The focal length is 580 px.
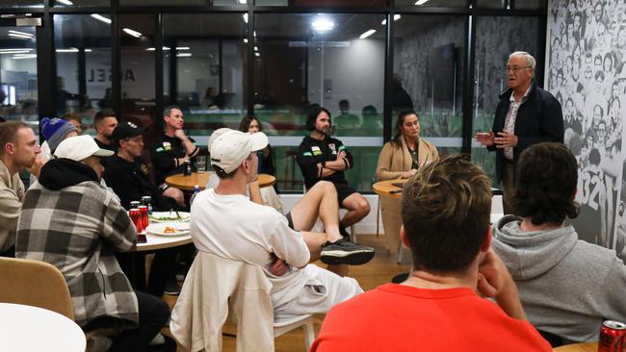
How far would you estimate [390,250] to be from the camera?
5.39 metres

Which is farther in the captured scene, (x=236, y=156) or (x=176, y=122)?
(x=176, y=122)

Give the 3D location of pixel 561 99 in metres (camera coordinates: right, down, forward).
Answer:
(2.43, -0.75, 5.70)

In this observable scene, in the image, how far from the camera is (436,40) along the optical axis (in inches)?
243

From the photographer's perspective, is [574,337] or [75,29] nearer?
[574,337]

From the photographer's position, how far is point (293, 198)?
6199 mm

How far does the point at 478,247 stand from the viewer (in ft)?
3.58

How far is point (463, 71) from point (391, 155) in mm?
1567

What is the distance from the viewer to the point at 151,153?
5336mm

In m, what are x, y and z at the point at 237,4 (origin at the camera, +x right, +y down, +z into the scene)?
(-0.77, -1.75, 5.96)

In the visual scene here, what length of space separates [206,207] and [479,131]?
14.6 ft

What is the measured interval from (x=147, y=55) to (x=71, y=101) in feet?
3.23

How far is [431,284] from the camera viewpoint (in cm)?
107

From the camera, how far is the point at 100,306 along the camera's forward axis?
2414mm

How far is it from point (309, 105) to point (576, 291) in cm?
471

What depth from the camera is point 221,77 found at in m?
6.27

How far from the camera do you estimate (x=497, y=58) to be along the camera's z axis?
20.3 ft

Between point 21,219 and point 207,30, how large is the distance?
4.13 metres

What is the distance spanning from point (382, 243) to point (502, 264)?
4334 millimetres

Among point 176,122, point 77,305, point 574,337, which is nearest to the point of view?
point 574,337

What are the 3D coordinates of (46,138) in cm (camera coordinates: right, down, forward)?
(-213, -30, 466)

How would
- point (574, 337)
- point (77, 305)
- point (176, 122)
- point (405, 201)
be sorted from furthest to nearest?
point (176, 122)
point (77, 305)
point (574, 337)
point (405, 201)

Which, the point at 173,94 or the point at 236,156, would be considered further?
the point at 173,94
